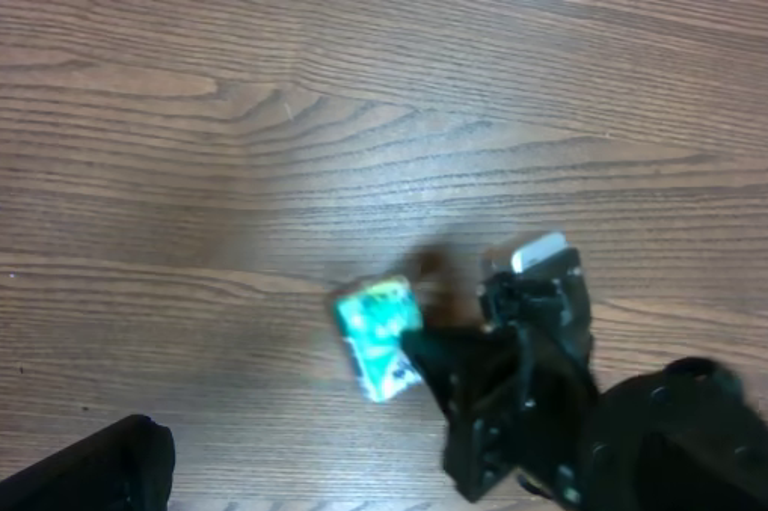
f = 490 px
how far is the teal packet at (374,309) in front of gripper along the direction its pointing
The axial distance from the jaws to the teal packet at (374,309) is 201 millimetres.
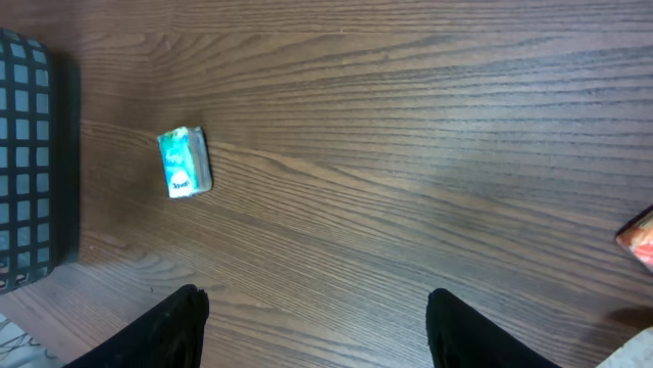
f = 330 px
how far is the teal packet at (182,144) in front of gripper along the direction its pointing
The axial distance from the jaws to the teal packet at (182,144) is 274 millimetres.
